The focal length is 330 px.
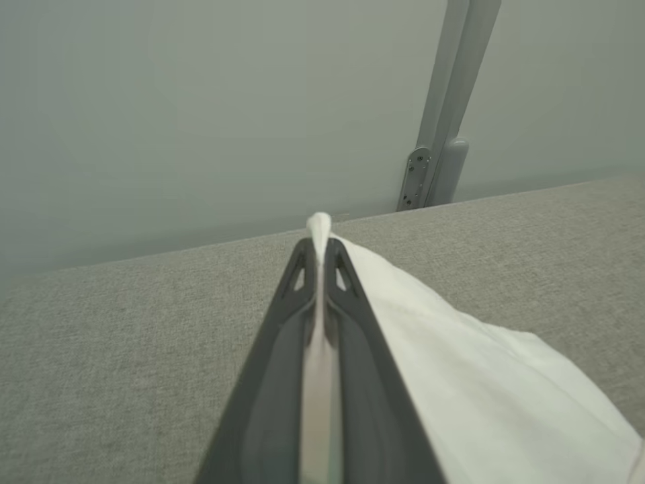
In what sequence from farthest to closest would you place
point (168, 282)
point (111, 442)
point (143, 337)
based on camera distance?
1. point (168, 282)
2. point (143, 337)
3. point (111, 442)

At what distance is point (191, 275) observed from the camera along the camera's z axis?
0.617 ft

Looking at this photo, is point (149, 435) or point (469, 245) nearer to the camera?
point (149, 435)

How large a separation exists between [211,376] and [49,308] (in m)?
0.11

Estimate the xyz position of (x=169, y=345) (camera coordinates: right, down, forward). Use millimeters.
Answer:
(-72, 48, 153)

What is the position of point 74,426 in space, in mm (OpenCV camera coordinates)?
(-99, 74, 126)

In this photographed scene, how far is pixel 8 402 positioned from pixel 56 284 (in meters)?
0.07

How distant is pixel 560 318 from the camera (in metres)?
0.16

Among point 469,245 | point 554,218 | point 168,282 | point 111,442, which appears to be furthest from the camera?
point 554,218

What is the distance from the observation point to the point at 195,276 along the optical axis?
18.8 cm

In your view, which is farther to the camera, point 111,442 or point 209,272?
point 209,272

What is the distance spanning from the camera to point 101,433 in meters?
0.12

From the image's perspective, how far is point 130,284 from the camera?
0.18m

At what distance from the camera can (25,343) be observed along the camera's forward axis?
0.15 m

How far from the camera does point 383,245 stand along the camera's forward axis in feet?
0.70

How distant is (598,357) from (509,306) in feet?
0.13

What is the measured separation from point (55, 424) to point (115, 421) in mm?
26

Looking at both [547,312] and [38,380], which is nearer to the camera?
[38,380]

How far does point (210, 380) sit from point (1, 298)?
14.5 cm

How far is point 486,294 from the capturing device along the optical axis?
17.6cm

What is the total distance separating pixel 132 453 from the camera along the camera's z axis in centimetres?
12.1

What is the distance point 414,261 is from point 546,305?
0.223ft

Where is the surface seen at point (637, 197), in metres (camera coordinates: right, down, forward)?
(0.246, -0.035, 0.256)
